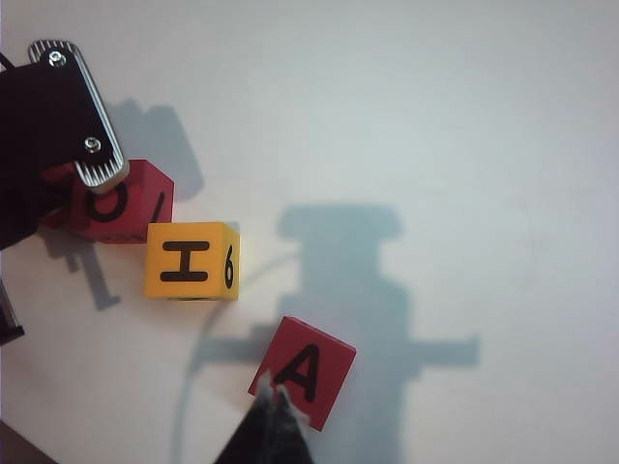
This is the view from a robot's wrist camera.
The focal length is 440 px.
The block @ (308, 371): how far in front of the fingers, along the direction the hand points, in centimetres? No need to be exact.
12

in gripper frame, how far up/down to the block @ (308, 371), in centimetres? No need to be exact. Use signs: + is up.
-13

